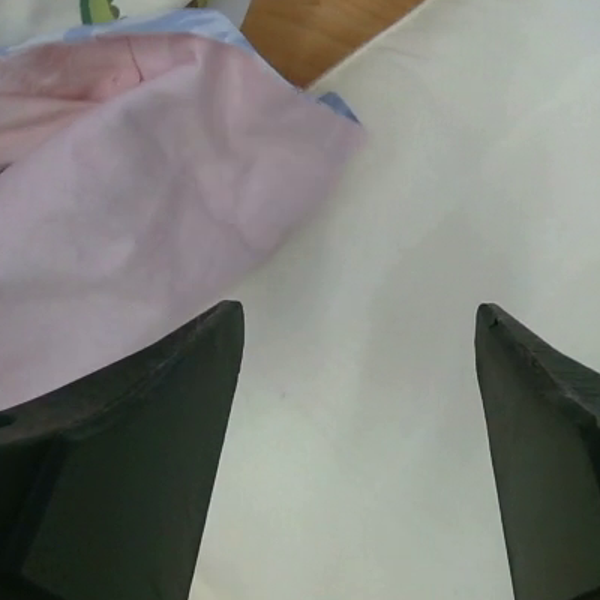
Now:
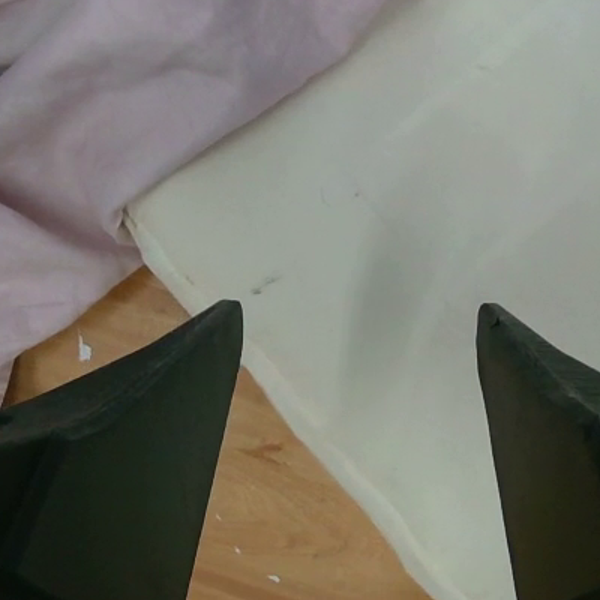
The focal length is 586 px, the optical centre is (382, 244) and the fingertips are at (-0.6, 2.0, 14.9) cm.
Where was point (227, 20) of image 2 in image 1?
[149, 248]
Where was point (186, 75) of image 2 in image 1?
[104, 305]
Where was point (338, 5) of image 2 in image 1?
[266, 209]
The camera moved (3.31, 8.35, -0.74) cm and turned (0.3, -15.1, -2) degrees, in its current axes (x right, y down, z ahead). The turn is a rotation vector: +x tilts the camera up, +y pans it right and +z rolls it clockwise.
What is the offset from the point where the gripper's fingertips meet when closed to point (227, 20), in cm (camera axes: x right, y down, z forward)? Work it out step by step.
Same point in image 1: (149, 248)
Lens distortion: small
Corrected for the turn = (149, 248) rotated by (-0.3, 15.1, 2) degrees = (314, 246)
Shift in y = 246 - 20 = 226 px
Pixels from centre = 246 - 244 = 2 px
Depth = (focal length · move down - pixels from centre · move ahead) / shift = (586 · 8.35 - 2 · (-0.74)) / 226 = (4893.1 - (-1.48)) / 226 = 4894.58 / 226 = 21.7 cm
Right of the camera = (x - centre x) · depth / focal length = (227 - 382) · 21.7 / 586 = -5.7 cm
Down from the camera = (y - centre y) · depth / focal length = (20 - 244) · 21.7 / 586 = -8.3 cm
From the fingertips = (right, down, depth) - fingertips = (-5.7, -8.3, 21.7) - (-0.6, 2.0, 14.9) = (-5.1, -10.3, 6.8) cm
Between the fingers? no
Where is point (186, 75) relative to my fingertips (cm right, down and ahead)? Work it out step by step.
Same point in image 1: (104, 305)
Lens distortion: small
Corrected for the turn = (104, 305) rotated by (-0.3, 15.1, 2) degrees = (274, 297)
Shift in y = 297 - 75 = 222 px
Pixels from centre = 297 - 244 = 53 px
Depth = (focal length · move down - pixels from centre · move ahead) / shift = (586 · 8.35 - 53 · (-0.74)) / 222 = (4893.1 - (-39.22)) / 222 = 4932.32 / 222 = 22.2 cm
Right of the camera = (x - centre x) · depth / focal length = (186 - 382) · 22.2 / 586 = -7.4 cm
Down from the camera = (y - centre y) · depth / focal length = (75 - 244) · 22.2 / 586 = -6.4 cm
From the fingertips = (right, down, depth) - fingertips = (-7.4, -6.4, 22.2) - (-0.6, 2.0, 14.9) = (-6.8, -8.4, 7.3) cm
Between the fingers? no
